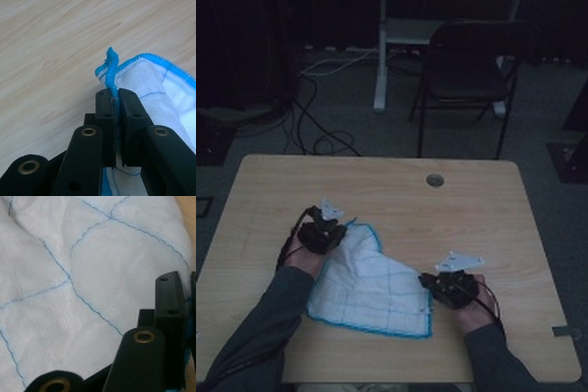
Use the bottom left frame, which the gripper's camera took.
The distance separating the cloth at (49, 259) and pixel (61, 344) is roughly seven centimetres.
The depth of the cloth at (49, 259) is seventeen centimetres.
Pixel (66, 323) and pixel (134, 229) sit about seven centimetres from each other.
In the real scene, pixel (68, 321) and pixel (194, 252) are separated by eight centimetres, point to point.
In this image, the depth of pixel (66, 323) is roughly thirteen centimetres.
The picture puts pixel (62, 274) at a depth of sixteen centimetres.
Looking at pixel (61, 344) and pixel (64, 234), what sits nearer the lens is pixel (61, 344).
